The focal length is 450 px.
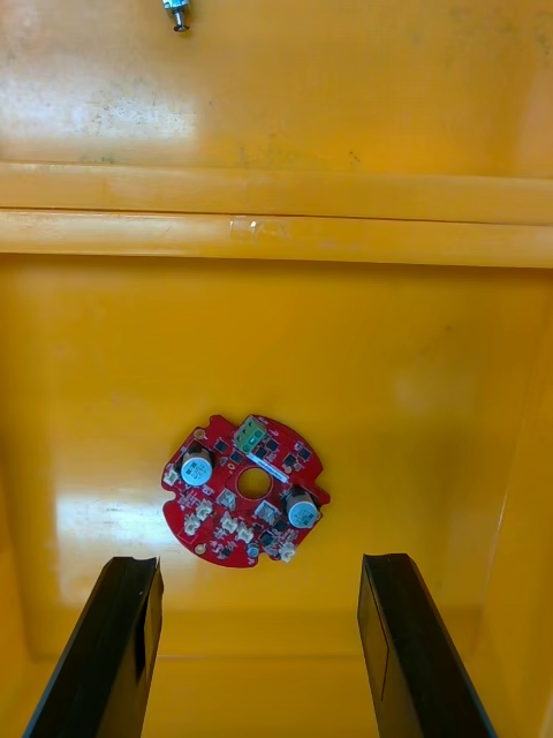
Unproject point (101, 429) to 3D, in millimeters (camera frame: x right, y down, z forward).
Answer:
(-91, 40, 250)

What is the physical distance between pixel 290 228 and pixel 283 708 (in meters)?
0.30

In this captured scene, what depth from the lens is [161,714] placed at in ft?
0.93

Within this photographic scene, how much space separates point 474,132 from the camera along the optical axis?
21.1 centimetres

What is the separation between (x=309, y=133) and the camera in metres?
0.21

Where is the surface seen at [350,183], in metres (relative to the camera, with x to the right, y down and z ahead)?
(0.029, -0.060, 0.156)

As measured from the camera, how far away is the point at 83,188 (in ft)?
0.51

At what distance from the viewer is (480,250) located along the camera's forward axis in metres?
0.16

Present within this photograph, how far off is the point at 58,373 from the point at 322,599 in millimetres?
214

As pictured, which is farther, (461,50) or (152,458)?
(152,458)

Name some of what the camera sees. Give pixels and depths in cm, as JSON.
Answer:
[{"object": "round red circuit board", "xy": [232, 521], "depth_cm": 25.4}]

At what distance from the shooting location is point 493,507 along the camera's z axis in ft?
0.90

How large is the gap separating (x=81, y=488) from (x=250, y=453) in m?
0.10

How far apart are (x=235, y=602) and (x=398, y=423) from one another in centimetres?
15.6

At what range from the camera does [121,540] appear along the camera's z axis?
27.2 centimetres

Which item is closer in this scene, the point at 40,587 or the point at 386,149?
the point at 386,149

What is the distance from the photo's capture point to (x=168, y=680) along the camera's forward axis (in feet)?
0.97

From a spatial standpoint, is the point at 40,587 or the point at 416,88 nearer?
the point at 416,88
